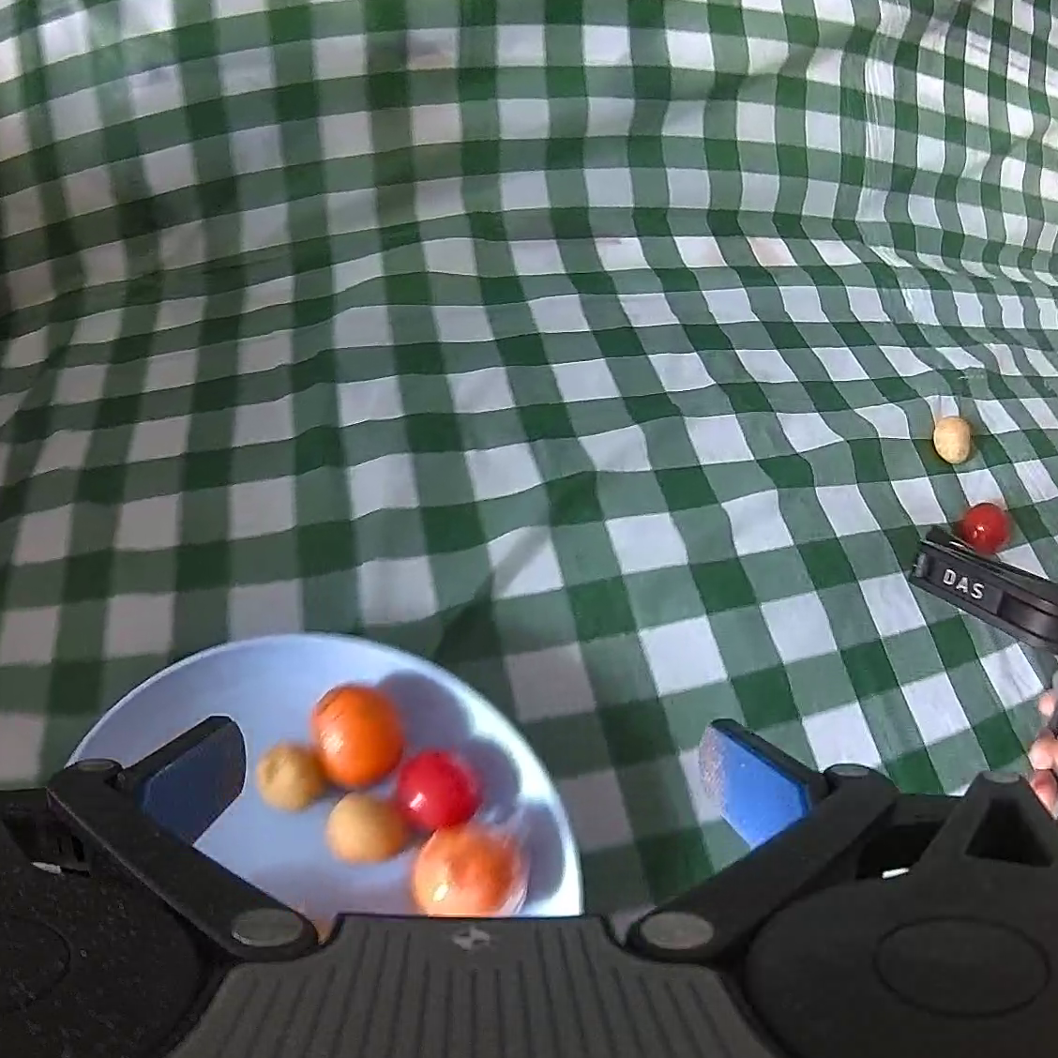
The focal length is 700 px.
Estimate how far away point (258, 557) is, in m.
0.304
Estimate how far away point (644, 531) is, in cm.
31.5
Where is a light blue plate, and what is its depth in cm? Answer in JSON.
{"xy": [263, 682], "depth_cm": 25.2}
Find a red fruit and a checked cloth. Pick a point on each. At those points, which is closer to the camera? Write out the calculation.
Red fruit: pixel (435, 783), depth ≈ 22.6 cm
Checked cloth: pixel (523, 309), depth ≈ 40.3 cm
Depths: 22.6 < 40.3
Closer: red fruit
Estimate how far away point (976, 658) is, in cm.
28.0
